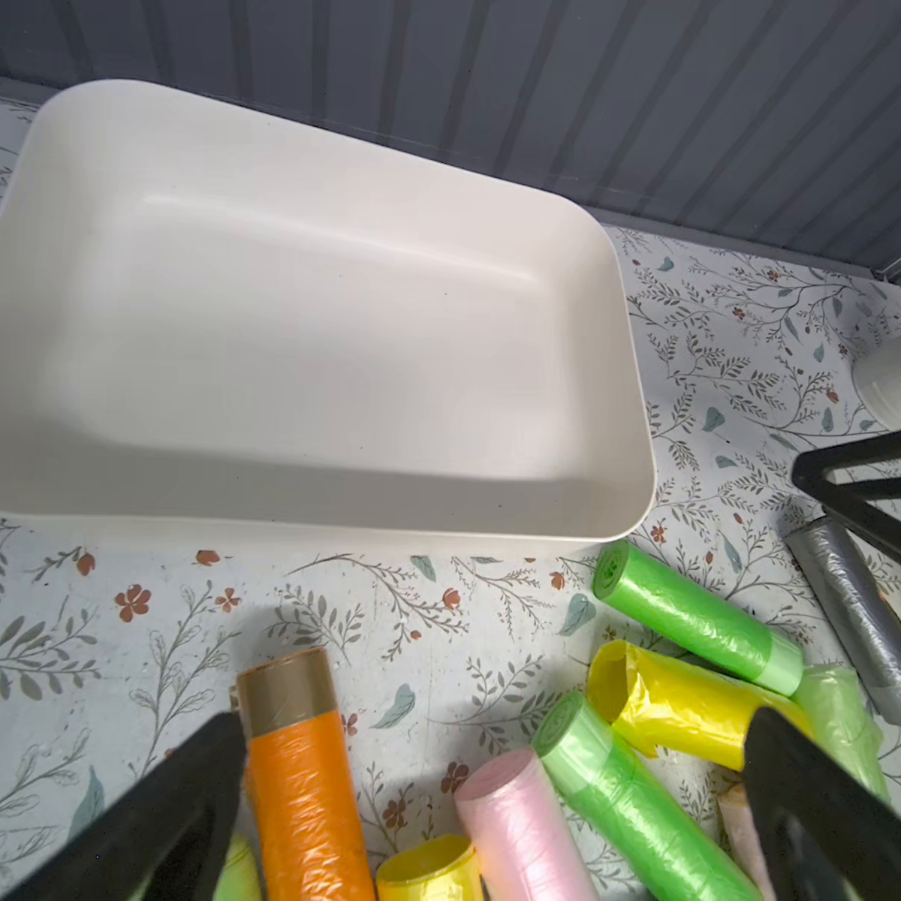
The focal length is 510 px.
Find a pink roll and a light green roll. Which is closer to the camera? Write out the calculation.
Pink roll: at (508, 805), depth: about 24.5 cm
Light green roll: at (604, 780), depth: about 27.1 cm
Depths: 24.5 < 27.1
Closer to the camera: pink roll
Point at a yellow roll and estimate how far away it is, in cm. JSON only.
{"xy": [664, 702], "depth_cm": 29.0}
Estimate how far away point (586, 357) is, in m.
0.403
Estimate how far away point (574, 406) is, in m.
0.402
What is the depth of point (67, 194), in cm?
30.1
